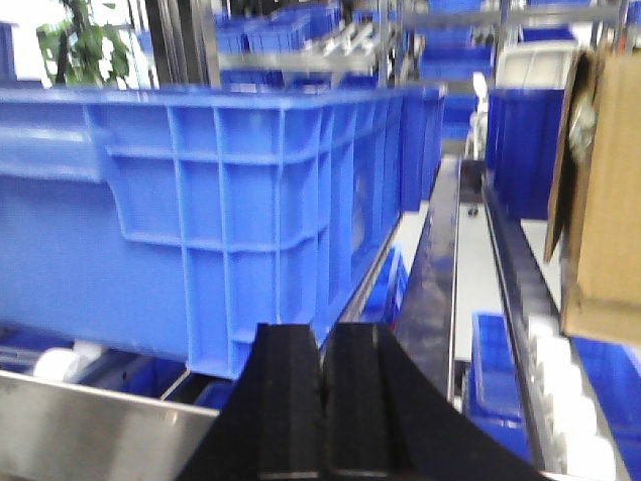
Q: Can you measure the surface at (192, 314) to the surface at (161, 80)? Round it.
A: 75 centimeters
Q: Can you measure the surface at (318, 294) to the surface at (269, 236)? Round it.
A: 8 centimeters
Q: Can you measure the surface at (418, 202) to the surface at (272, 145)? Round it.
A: 48 centimeters
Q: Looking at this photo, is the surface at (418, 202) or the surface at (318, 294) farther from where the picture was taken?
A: the surface at (418, 202)
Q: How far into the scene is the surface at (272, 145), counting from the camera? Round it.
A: 26 centimeters
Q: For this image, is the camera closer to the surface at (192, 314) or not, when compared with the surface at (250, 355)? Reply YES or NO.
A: NO
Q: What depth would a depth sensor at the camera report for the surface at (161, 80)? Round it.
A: 93 centimeters
